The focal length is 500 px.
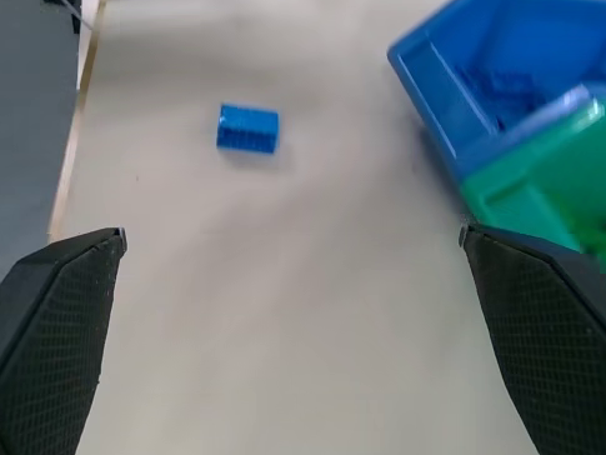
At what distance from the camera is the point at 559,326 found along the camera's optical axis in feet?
0.236

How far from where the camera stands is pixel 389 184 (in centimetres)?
28.0

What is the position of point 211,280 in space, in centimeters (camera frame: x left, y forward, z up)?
(4.0, 21.6, -2.3)

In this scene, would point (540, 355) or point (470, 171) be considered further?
point (470, 171)

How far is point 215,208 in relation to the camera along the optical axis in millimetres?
247

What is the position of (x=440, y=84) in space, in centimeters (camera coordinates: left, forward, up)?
(-7.5, 27.1, 7.8)

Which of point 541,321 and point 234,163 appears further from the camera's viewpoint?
point 234,163

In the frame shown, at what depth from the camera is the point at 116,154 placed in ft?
0.843

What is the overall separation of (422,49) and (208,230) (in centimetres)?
16.6

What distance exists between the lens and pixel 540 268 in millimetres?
77

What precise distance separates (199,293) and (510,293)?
0.491ft

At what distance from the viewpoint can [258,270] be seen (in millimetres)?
225

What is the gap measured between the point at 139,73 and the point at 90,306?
26.4 centimetres

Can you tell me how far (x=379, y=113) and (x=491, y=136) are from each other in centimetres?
10.2

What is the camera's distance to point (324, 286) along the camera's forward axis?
0.224m

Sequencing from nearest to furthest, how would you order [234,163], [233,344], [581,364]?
1. [581,364]
2. [233,344]
3. [234,163]

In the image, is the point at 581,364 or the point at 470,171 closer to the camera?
the point at 581,364

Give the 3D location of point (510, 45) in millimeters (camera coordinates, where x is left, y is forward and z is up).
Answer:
(-131, 315, 115)

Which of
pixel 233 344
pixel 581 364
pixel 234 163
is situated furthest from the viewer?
pixel 234 163

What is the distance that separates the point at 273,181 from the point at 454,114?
100 mm

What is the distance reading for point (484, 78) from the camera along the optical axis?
32.5 centimetres

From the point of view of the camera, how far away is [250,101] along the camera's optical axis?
30.9 centimetres

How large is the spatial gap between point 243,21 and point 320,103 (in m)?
0.110
